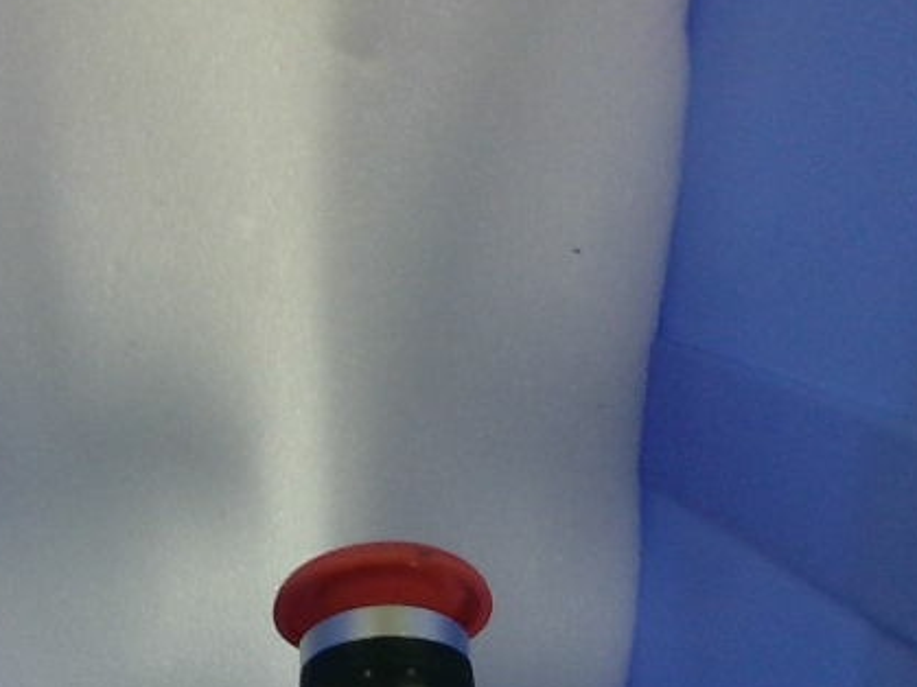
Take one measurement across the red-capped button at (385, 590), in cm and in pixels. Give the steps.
Actual span ≈ 3.6 cm
Endpoints: (277, 596), (487, 585)
Apparent span = √((487 − 277)² + (596 − 585)²) = 210 px
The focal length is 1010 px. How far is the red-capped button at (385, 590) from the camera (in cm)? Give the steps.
Depth = focal length × actual span ÷ apparent span = 1010 × 3.6 ÷ 210 = 17.3 cm
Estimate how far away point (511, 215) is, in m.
0.230
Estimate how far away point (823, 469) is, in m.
0.178
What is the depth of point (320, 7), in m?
0.216
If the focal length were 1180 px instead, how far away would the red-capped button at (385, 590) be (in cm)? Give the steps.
Depth = focal length × actual span ÷ apparent span = 1180 × 3.6 ÷ 210 = 20.2 cm
